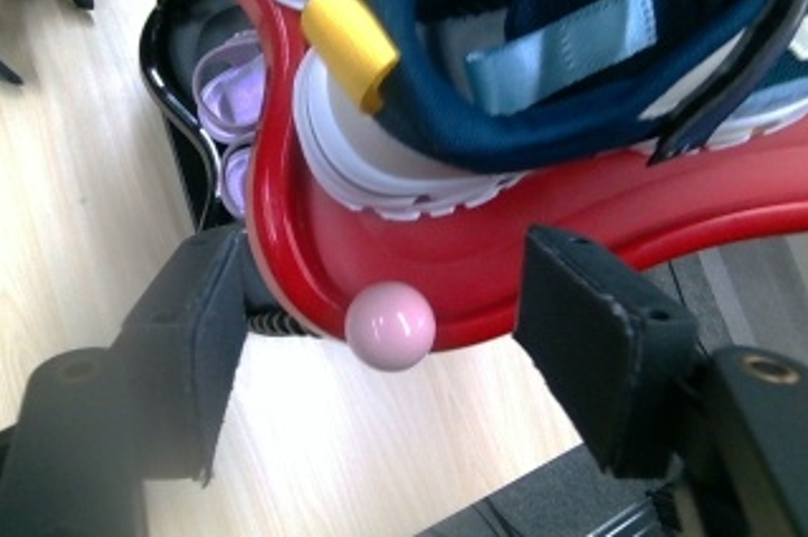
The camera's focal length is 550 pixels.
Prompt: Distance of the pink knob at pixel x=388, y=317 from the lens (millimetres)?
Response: approx. 184 mm

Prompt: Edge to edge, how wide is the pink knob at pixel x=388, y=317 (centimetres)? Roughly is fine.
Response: approx. 3 cm

